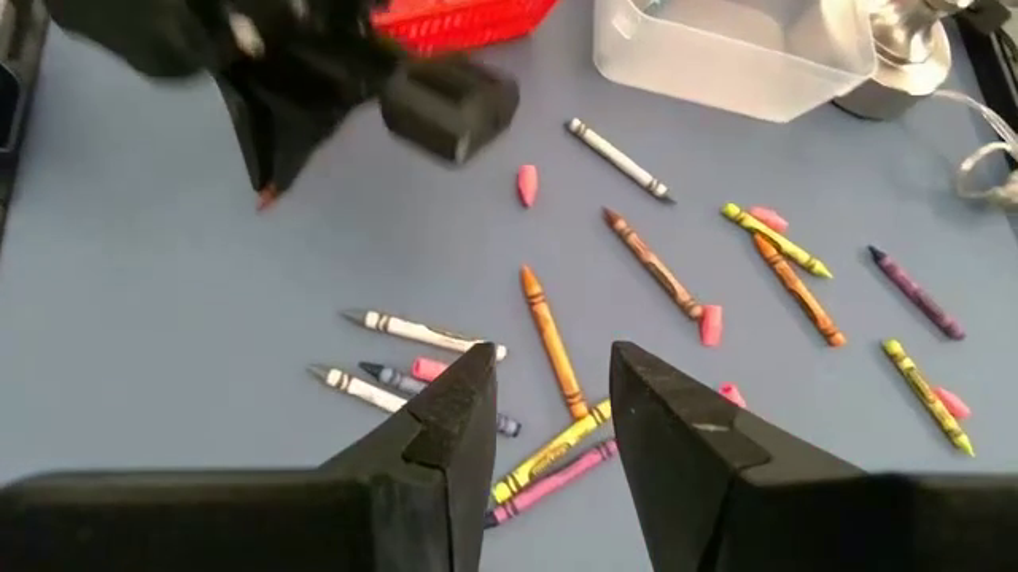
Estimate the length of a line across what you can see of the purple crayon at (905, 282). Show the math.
True size: about 9.3 cm
Edges: (869, 246), (961, 338)
Size in the image = sqrt((961 - 869)^2 + (338 - 246)^2) = 130 px
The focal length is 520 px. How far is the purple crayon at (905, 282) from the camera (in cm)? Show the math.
Depth = focal length * true size / size in the image = 520 * 9.3 / 130 = 37.2 cm
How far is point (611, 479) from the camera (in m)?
0.286
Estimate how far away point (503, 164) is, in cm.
32.8
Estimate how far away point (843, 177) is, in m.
0.399
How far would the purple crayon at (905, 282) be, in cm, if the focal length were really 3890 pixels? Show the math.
Depth = focal length * true size / size in the image = 3890 * 9.3 / 130 = 278.3 cm
